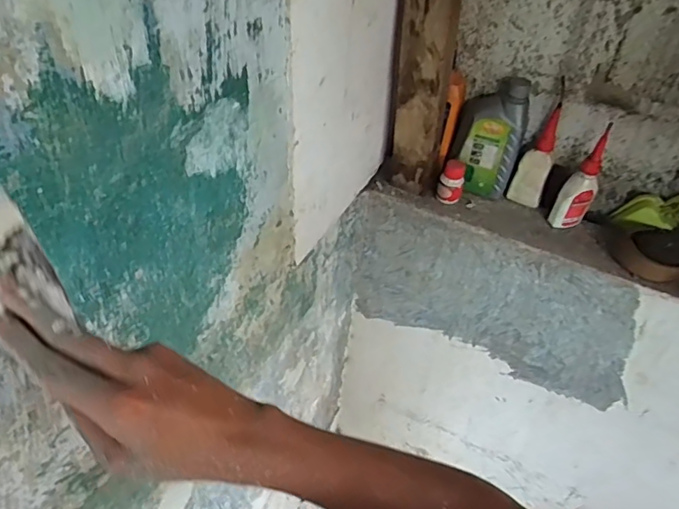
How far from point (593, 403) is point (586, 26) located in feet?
2.190

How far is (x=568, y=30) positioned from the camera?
831 millimetres

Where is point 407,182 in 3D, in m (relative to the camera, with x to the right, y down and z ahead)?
(0.122, -0.132, 0.995)

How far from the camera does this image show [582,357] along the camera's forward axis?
39.65 inches

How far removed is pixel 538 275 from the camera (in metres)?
0.950

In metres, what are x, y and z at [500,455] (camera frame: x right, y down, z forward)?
(0.372, 0.468, 1.291)

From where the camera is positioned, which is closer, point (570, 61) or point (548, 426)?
point (570, 61)

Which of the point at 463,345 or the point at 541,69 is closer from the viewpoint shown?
the point at 541,69

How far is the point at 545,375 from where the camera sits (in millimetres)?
1073

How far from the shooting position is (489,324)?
3.488 ft

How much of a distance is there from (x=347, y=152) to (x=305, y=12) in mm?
272

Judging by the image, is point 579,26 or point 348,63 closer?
point 348,63

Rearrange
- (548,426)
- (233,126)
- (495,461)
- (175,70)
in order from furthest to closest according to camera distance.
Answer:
(495,461), (548,426), (233,126), (175,70)

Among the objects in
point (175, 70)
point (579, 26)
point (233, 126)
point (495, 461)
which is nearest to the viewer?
point (175, 70)

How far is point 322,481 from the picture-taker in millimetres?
340

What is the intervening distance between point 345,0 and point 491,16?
319mm

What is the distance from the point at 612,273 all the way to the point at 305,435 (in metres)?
0.709

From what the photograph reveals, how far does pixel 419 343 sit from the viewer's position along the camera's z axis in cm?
118.3

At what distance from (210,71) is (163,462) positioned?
1.127 feet

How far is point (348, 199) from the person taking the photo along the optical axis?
94.8 centimetres

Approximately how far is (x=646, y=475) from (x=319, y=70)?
100.3cm

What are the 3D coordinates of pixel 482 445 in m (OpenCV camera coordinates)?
(0.334, 0.450, 1.301)

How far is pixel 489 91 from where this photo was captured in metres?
0.947
